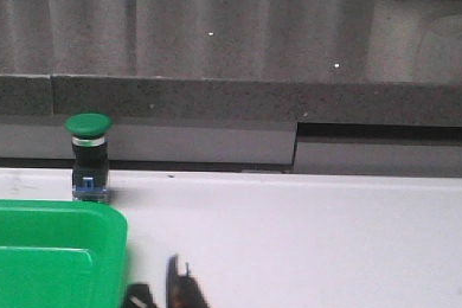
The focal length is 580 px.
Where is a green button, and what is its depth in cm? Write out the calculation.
Position in the image: (87, 126)
Edges: (65, 126), (110, 126)
Span in the image = 110 − 65 = 45 px
Actual span ≈ 3.6 cm
Distance = focal length × actual span / span in the image = 580 × 3.6 / 45 = 46.4 cm
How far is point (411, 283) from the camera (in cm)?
40.7
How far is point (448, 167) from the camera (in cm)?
55.4
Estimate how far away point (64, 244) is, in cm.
43.5
